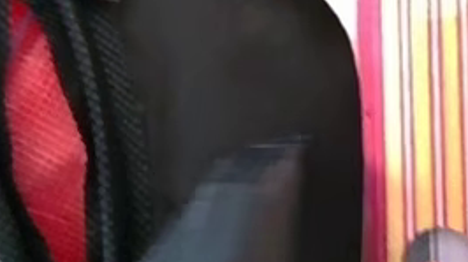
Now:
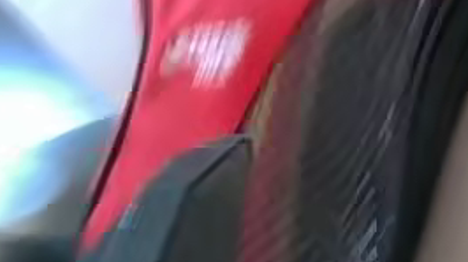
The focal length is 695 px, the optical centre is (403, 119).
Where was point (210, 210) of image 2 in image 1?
on the gripper
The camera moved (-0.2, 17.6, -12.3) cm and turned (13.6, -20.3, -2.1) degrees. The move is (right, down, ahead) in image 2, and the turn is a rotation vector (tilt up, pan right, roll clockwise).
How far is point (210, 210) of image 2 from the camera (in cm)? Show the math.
Same point in image 1: it moves with the camera, so can't triangulate
Estimated depth ≈ 9.8 cm
